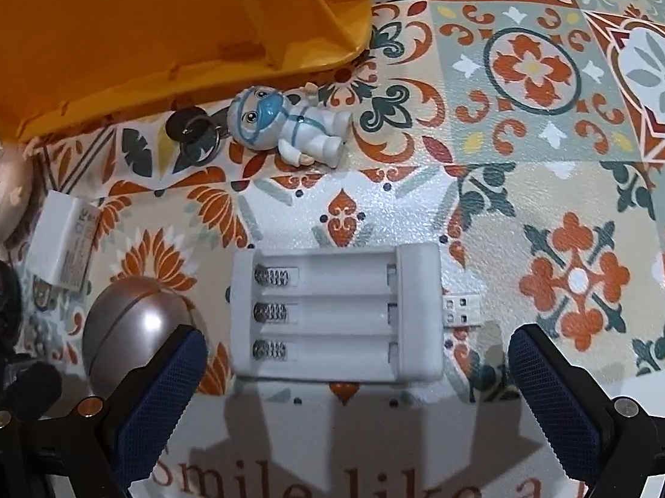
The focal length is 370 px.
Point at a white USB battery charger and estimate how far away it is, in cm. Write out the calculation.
Pixel: (352, 315)
Edge pixels: (351, 247), (356, 381)
Size in pixels = sqrt((356 - 351)^2 + (381 - 247)^2) = 134 px
True size: about 4.8 cm
Depth = focal length * true size / size in pixels = 370 * 4.8 / 134 = 13.3 cm
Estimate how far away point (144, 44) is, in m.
0.143
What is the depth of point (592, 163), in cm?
13.7
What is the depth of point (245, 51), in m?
0.157
